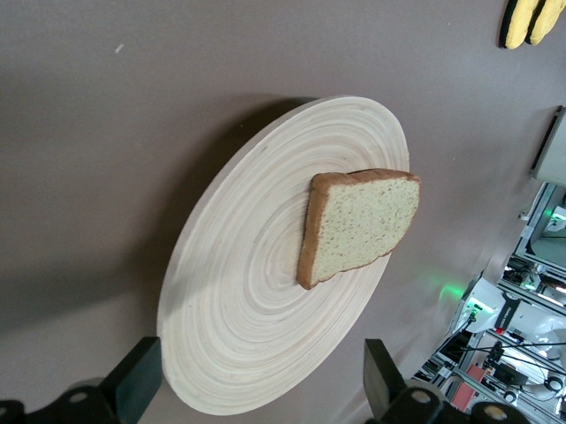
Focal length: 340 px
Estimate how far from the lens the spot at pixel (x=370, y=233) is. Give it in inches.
13.8 in

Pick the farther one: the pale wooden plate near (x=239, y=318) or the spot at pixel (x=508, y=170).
the spot at pixel (x=508, y=170)

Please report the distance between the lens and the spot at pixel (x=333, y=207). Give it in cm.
30.0 cm

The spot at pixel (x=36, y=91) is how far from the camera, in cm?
15.0 cm

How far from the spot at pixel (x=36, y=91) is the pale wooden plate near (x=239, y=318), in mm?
213 mm

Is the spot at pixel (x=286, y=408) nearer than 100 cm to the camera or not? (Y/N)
Y

